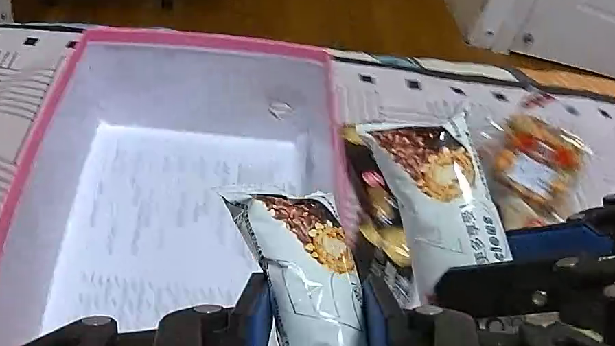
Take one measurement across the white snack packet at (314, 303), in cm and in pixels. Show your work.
Real size ≈ 2.6 cm
Opposite edges: (276, 317), (361, 288)
Size in the image = √((361 − 276)² + (317 − 288)²) = 90 px
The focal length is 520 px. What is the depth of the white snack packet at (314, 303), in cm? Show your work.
Depth = focal length × real size / size in the image = 520 × 2.6 / 90 = 15.0 cm
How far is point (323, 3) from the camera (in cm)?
145.0
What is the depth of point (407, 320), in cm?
11.3
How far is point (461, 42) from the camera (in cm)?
146.9
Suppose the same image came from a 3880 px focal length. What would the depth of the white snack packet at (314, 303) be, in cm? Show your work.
Depth = focal length × real size / size in the image = 3880 × 2.6 / 90 = 112.1 cm
